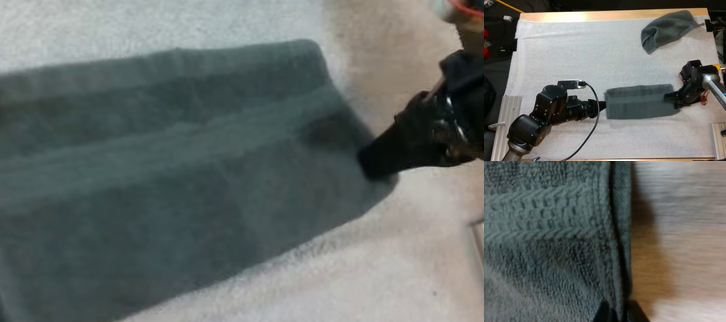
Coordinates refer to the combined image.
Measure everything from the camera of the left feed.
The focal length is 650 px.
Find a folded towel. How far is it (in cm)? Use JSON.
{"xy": [136, 182], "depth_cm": 35.7}
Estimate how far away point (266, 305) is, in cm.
40.8
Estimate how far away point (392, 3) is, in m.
0.564
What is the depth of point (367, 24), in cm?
53.4
